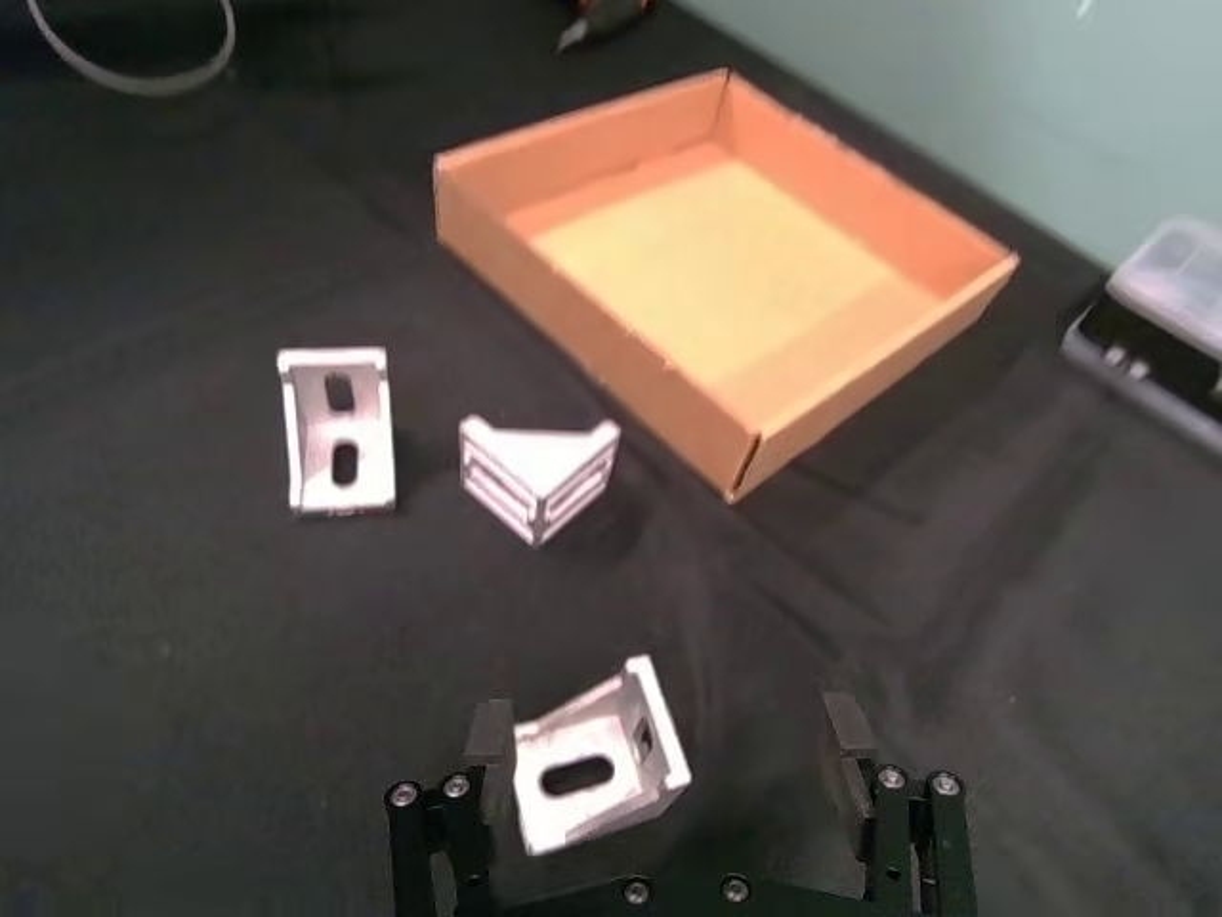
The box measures 20.8 cm across.
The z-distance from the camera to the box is 31.8 cm.
